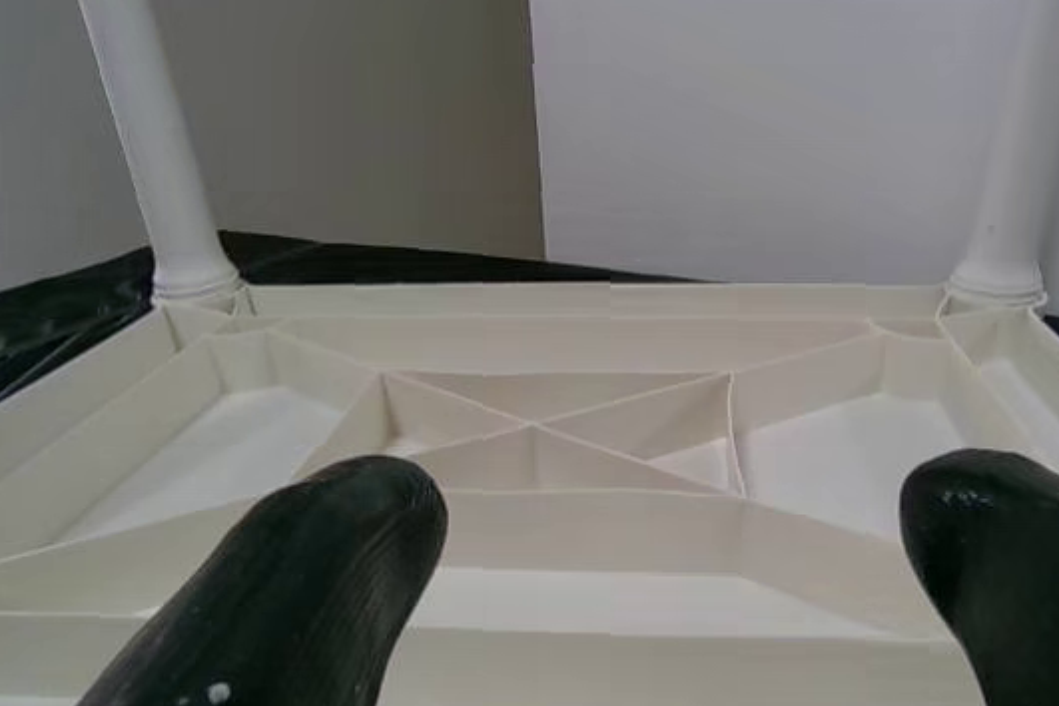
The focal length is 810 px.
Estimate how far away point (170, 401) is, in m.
0.38
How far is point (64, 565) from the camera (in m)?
0.24
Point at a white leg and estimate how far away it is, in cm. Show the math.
Location: (192, 266)
Endpoints: (116, 127), (178, 107)
Size in the image = √((178 − 116)² + (127 − 107)²) = 65 px
Real size ≈ 3.3 cm
Depth = focal length × real size / size in the image = 810 × 3.3 / 65 = 41.1 cm
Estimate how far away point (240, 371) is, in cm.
41.7
